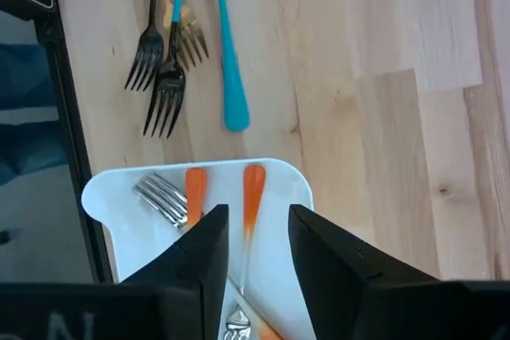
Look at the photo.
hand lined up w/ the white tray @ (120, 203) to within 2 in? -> No.
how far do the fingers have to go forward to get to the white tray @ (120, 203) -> 10.6 cm.
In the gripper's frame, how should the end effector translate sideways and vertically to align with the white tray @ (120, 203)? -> Left by 9.6 cm / down by 4.8 cm.
